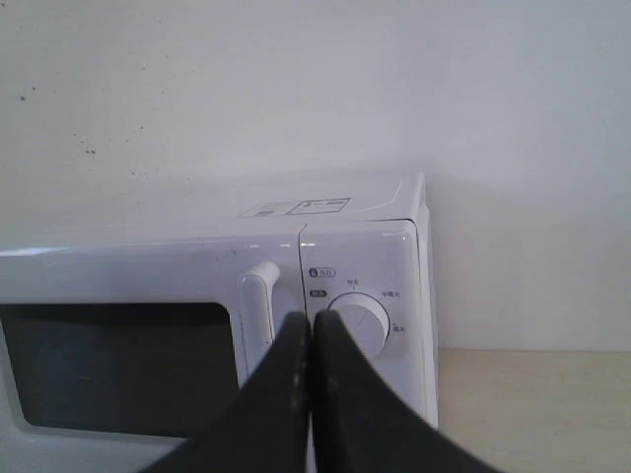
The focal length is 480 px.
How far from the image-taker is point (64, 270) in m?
0.408

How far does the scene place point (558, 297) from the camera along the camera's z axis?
0.632 m

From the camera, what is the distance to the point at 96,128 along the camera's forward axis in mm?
727

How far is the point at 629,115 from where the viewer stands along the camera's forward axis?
1.834 ft

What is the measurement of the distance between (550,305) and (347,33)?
43.7 cm

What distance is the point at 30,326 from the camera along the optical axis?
443 millimetres

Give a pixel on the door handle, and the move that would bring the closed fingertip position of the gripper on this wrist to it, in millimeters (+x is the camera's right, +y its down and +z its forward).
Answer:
[258,305], offset (-37, 29, 209)

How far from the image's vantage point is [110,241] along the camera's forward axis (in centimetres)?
40.1

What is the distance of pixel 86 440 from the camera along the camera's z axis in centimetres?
44.7

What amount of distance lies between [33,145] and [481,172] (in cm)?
66.5

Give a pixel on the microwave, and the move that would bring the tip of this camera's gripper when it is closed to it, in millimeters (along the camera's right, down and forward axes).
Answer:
[149, 277], offset (-130, 17, 267)

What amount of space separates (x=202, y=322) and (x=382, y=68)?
1.273 ft

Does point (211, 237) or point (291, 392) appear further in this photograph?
point (211, 237)

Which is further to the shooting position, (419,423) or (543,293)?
(543,293)

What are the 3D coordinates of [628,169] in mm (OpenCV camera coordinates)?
(368, -54, 574)

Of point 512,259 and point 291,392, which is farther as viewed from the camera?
point 512,259

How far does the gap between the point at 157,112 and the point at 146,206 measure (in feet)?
0.640

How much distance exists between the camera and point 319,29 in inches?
24.12

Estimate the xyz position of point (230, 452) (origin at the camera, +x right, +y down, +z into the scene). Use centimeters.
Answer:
(-1.1, 3.0, 6.3)
